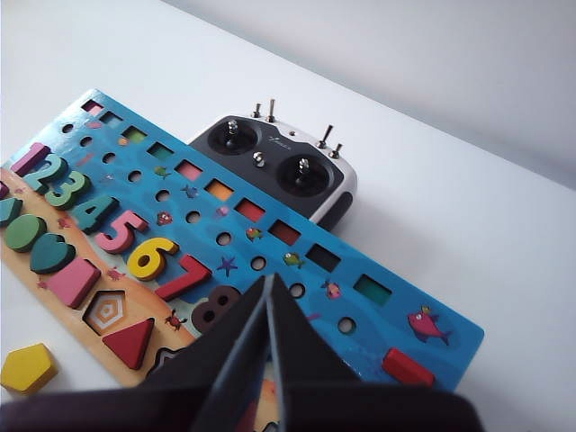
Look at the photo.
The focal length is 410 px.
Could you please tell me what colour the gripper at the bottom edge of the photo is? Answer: The gripper looks black or very dark.
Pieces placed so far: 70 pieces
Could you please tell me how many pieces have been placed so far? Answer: So far, 70 pieces have been placed.
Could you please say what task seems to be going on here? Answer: The robot seems to be working on a children's puzzle board, perhaps placing shaped pieces into their matching slots.
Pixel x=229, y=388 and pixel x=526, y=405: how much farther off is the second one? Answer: Behind pixel x=229, y=388, at a greater camera distance, sits pixel x=526, y=405, by 21.8 centimetres.
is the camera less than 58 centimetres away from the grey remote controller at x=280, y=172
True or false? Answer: True.
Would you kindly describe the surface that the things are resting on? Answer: They are resting on a plain white surface.
